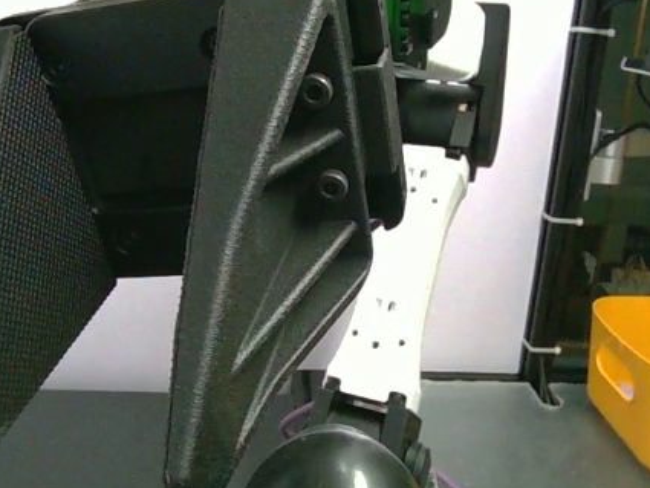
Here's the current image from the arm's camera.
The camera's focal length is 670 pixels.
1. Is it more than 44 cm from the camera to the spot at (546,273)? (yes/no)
Yes.
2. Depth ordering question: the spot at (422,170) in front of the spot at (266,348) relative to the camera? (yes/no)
No.
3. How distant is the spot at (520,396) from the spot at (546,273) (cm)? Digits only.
14.8
